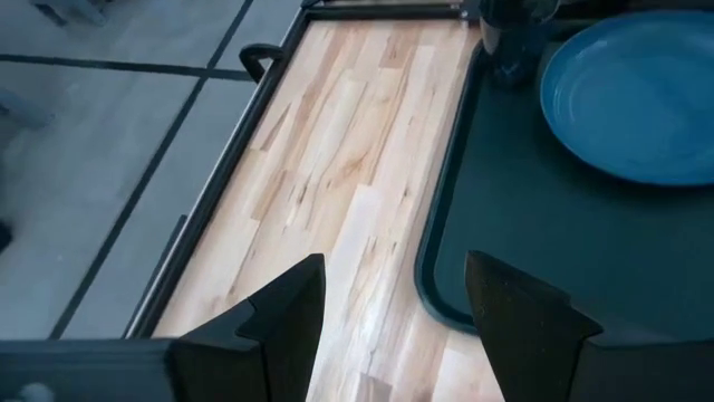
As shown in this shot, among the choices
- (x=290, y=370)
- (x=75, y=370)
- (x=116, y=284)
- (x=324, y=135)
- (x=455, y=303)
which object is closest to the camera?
(x=75, y=370)

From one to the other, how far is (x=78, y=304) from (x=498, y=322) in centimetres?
234.6

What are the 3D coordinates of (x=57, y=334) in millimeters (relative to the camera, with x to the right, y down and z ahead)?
(-1522, 653, 1795)

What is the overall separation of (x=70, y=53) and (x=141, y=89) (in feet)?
3.782

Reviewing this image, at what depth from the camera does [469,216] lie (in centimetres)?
45.8

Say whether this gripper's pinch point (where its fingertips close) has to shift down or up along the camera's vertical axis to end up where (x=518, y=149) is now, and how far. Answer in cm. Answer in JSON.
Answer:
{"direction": "up", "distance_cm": 9.2}

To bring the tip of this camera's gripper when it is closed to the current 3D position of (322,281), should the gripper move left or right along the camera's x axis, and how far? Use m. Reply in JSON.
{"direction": "left", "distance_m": 0.020}

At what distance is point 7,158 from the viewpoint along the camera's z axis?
261.6 centimetres

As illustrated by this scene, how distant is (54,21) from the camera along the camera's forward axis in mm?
3319

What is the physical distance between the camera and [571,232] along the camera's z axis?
41.4cm

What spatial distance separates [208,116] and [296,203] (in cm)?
185.1

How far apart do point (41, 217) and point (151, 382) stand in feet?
9.605

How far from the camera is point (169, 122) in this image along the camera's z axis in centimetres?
222.7

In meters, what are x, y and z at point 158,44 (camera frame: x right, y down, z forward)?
(-1.480, -1.177, 2.629)

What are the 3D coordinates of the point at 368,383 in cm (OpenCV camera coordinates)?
(1.0, 20.8, 41.7)

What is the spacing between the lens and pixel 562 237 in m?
0.415

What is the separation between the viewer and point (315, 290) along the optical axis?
0.090 meters

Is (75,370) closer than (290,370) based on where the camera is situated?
Yes

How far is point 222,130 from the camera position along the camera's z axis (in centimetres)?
205.2

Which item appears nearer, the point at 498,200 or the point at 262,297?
the point at 262,297

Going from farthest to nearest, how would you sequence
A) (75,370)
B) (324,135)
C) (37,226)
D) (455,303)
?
(37,226), (324,135), (455,303), (75,370)

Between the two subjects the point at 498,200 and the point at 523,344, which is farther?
the point at 498,200

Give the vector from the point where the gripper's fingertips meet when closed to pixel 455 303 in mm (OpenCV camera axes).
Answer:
(101, 96, 311)

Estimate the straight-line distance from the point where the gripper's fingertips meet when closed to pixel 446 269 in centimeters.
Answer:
34.9

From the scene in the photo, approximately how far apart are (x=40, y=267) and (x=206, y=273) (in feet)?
7.178

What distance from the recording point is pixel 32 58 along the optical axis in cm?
317.6

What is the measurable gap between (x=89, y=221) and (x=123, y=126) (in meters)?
0.673
